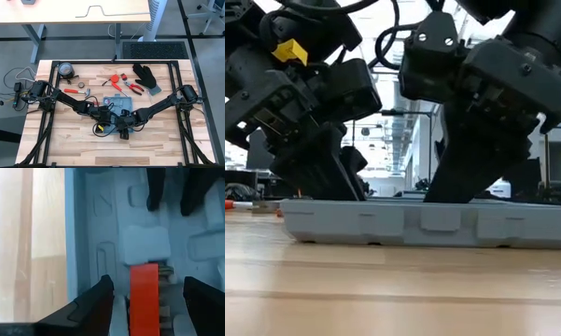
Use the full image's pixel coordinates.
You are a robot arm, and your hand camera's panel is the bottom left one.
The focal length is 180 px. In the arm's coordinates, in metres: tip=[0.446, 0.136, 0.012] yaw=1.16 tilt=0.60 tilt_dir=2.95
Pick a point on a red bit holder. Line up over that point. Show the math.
Red bit holder: at (144, 304)
Going straight down, the gripper lands at: (152, 285)
Gap right in the picture ≈ -0.005 m
Gap up in the picture ≈ -0.011 m
Picture right, in the arm's axes = (cos(yaw), sin(yaw)) = (cos(1.16), sin(1.16)) = (0.399, 0.917)
Picture up, in the arm's axes = (-sin(yaw), cos(yaw)) = (-0.917, 0.399)
Move = gap right × picture right + gap up × picture up = -0.005 × (0.399, 0.917) + (-0.011) × (-0.917, 0.399) = (0.008, -0.009) m
Target = tip + move = (0.446, 0.136) + (0.008, -0.009) = (0.454, 0.127) m
Length of the move = √(0.008² + (-0.009)²) = 0.012 m
Already lined up (within 0.02 m)? 0.012 < 0.02, so yes
